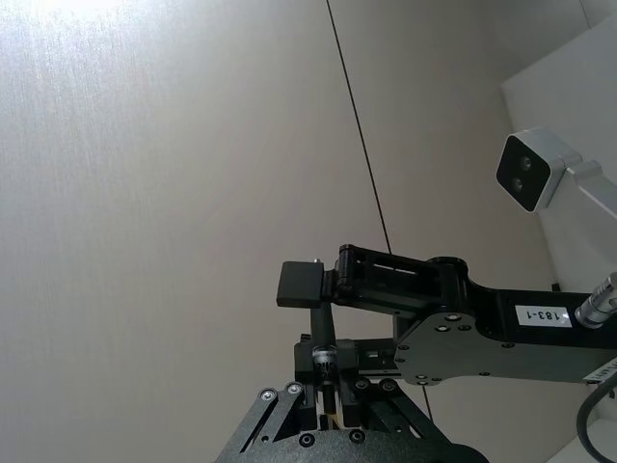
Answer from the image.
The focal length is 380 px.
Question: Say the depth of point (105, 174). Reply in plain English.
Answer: The range from the camera to point (105, 174) is 387mm.

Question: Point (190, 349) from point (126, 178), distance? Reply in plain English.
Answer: The distance of point (190, 349) from point (126, 178) is about 190mm.

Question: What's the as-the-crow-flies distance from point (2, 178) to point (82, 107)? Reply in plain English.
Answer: Between point (2, 178) and point (82, 107), the distance is 102mm.

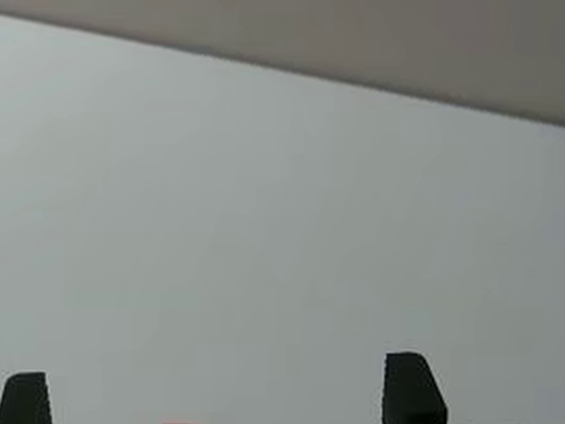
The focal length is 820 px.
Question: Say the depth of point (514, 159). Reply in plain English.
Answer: The range from the camera to point (514, 159) is 305mm.

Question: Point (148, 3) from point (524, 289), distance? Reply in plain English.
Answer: The distance of point (148, 3) from point (524, 289) is about 173mm.

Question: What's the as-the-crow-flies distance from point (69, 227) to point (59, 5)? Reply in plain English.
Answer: Between point (69, 227) and point (59, 5), the distance is 105mm.

